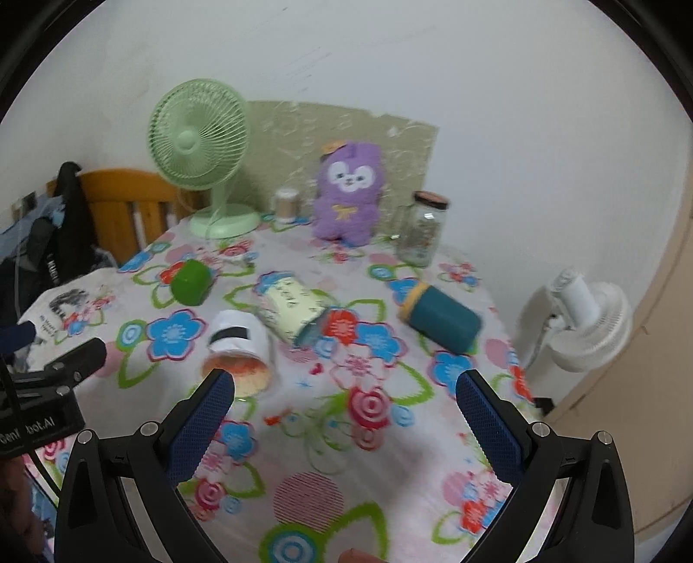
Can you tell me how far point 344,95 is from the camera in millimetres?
461

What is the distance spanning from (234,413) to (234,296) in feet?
0.614

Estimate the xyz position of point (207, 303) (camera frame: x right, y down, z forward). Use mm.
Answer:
(-197, 12, 348)

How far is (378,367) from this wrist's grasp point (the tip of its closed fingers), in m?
0.191

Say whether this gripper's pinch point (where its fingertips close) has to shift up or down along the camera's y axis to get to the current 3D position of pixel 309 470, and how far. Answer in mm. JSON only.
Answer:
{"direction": "down", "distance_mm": 120}

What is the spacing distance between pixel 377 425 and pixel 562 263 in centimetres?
76.7

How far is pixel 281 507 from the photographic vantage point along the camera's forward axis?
167 mm

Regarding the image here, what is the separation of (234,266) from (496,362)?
0.449 m

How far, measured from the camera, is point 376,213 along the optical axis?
54.3 cm

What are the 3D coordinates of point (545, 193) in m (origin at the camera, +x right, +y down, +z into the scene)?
(0.524, -0.266, 0.514)

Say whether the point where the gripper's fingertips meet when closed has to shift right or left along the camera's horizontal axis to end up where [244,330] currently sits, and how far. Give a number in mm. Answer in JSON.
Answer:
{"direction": "left", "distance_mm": 97}

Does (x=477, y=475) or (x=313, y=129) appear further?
(x=313, y=129)

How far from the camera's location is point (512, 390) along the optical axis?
11.77 inches

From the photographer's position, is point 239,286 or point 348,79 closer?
point 239,286

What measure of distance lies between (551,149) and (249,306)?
2.507 ft

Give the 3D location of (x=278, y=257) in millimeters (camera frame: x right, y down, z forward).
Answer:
(-120, -68, 473)

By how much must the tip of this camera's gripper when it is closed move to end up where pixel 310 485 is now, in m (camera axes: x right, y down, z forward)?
(-0.031, 0.129, 0.059)

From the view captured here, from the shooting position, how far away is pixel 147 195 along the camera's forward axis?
0.580m

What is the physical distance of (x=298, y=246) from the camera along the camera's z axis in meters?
0.517

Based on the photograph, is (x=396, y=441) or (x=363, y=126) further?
(x=363, y=126)

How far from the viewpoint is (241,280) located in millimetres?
403

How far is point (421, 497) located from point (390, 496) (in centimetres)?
3.0

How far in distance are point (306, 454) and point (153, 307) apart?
299mm

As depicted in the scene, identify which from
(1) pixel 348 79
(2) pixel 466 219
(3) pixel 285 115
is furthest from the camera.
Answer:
(2) pixel 466 219

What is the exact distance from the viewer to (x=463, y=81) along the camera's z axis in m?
0.402

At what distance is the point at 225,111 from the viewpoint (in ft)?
1.091

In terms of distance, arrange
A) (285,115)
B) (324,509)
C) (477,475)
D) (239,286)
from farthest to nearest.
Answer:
(285,115), (239,286), (477,475), (324,509)
